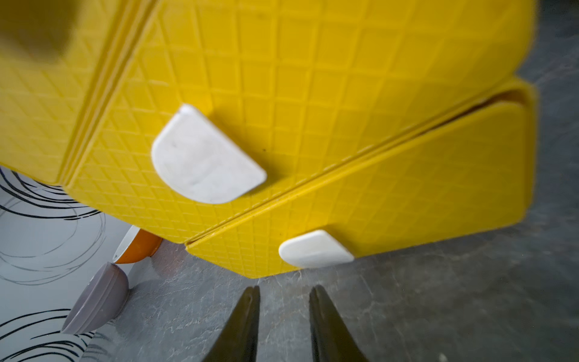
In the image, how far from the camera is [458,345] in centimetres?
8.7

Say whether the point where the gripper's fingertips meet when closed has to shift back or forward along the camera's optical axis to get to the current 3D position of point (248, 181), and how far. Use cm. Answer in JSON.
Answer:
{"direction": "back", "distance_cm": 1.8}

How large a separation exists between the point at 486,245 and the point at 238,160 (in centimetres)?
12.2

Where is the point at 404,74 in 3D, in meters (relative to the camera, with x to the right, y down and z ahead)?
(0.032, -0.026, 0.053)

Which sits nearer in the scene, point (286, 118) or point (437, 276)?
point (286, 118)

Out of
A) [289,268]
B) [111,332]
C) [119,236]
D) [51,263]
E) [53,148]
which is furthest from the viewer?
[119,236]

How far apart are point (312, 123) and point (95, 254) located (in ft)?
2.308

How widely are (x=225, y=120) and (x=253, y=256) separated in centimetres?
10.3

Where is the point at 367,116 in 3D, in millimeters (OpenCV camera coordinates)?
(26, -18, 62)

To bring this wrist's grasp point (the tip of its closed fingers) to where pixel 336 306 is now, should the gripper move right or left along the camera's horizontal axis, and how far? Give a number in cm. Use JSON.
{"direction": "right", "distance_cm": 3.3}

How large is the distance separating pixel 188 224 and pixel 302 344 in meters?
0.102

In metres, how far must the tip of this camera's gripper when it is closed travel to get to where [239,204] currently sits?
0.046

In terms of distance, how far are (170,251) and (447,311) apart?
1.365ft

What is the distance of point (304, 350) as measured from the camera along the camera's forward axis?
5.04 inches

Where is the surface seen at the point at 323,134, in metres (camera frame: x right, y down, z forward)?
(0.013, -0.014, 0.068)

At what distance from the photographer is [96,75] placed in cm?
6.1

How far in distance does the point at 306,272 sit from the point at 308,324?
0.104 feet

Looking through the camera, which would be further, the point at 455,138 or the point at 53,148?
the point at 53,148

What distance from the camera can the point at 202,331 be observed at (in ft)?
0.669

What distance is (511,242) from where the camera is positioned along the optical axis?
0.092 m

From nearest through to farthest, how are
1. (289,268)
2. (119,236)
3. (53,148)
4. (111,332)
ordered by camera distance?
(53,148), (289,268), (111,332), (119,236)

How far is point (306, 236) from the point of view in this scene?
0.106 metres

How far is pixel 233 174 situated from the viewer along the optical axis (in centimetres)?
7.5

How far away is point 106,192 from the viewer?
106 mm

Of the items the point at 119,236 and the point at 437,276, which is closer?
the point at 437,276

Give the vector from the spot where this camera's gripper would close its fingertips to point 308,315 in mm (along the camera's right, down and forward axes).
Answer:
(16, 36, 43)

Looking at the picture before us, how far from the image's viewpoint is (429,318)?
97 mm
